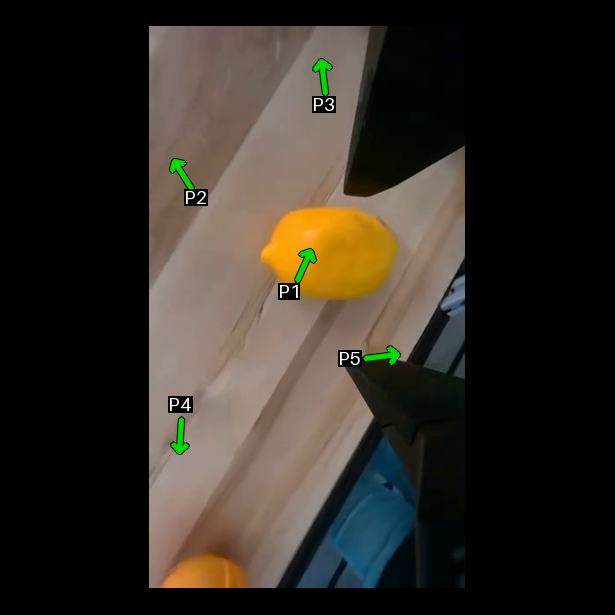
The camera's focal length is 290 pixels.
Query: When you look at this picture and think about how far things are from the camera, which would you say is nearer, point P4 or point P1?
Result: point P1
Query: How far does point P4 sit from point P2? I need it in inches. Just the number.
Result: 5.9
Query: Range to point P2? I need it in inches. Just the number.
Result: 4.9
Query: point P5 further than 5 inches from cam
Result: Yes.
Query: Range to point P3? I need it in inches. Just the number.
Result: 5.7
